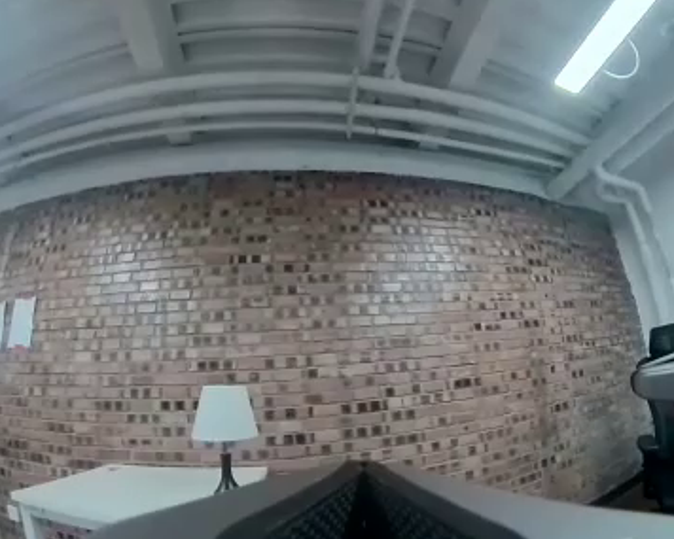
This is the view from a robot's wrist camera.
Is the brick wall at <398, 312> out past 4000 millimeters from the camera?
no
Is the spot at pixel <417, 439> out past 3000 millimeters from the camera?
no
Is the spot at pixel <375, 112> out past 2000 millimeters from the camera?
no
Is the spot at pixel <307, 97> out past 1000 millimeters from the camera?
yes
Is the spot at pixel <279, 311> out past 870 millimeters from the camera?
yes
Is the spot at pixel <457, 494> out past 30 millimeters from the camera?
yes
